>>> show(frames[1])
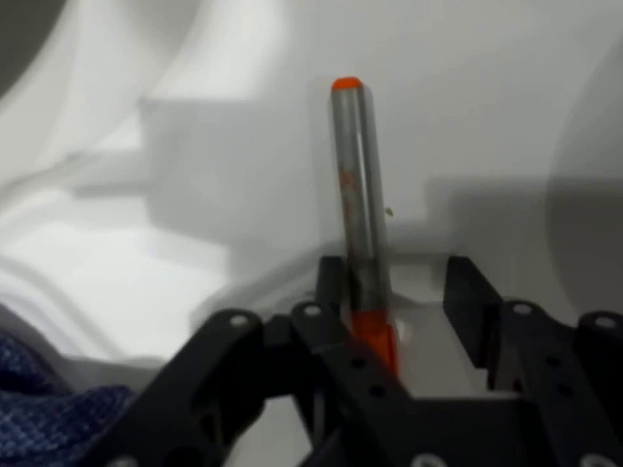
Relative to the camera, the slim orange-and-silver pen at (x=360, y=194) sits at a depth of 0.162 m.
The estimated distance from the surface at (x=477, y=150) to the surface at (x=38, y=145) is 0.149 m.
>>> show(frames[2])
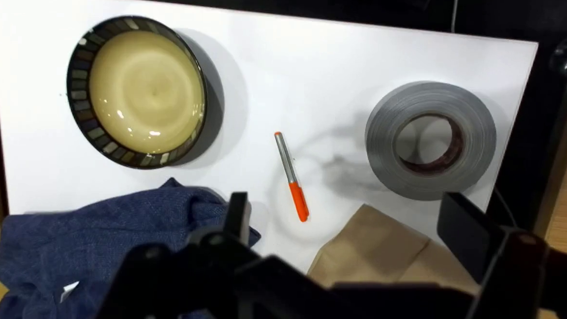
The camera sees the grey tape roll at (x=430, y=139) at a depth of 0.484 m.
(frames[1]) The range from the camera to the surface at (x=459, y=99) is 0.162 m.
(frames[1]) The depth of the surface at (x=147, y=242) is 0.170 m.
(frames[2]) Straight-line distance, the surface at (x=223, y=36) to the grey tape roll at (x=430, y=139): 0.315 m.
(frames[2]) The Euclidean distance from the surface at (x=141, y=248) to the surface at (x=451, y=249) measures 0.122 m.
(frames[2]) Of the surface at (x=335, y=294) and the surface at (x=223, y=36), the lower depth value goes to the surface at (x=335, y=294).
